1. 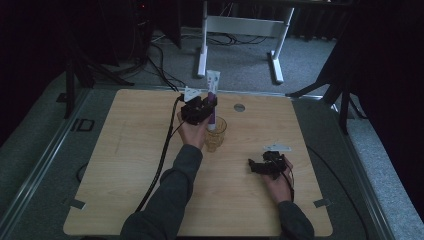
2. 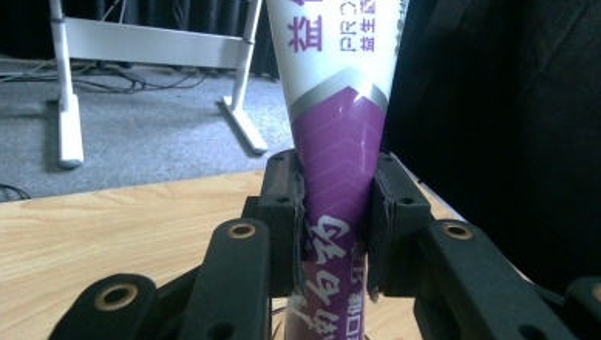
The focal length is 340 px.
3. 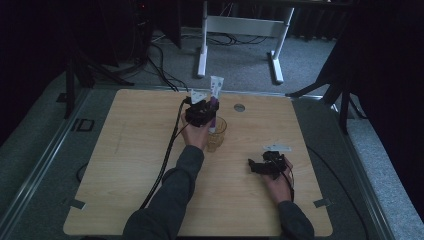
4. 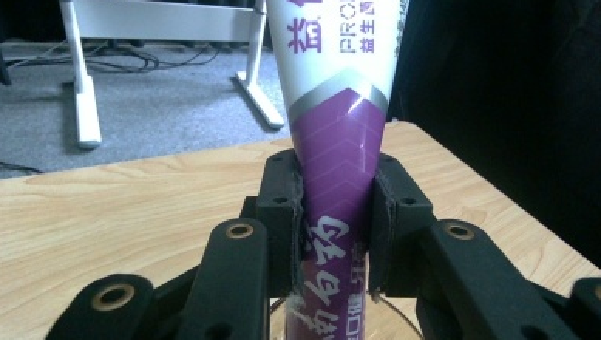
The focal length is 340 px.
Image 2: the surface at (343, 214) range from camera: 8.9 centimetres
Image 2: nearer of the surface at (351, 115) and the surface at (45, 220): the surface at (351, 115)
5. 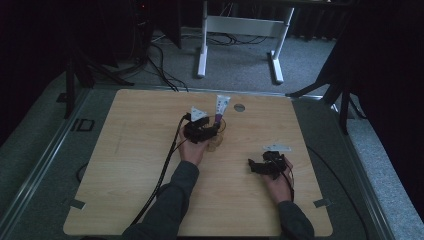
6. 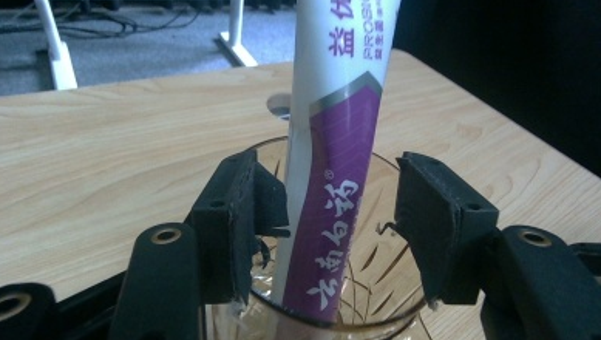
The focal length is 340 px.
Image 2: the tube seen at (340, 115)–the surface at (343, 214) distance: 2.6 centimetres
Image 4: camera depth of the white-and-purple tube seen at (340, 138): 8.5 centimetres
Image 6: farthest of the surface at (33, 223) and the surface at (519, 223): the surface at (519, 223)
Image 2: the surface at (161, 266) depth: 28.7 centimetres
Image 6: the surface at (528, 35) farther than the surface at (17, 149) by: 82.2 centimetres
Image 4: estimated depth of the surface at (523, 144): 113.8 centimetres
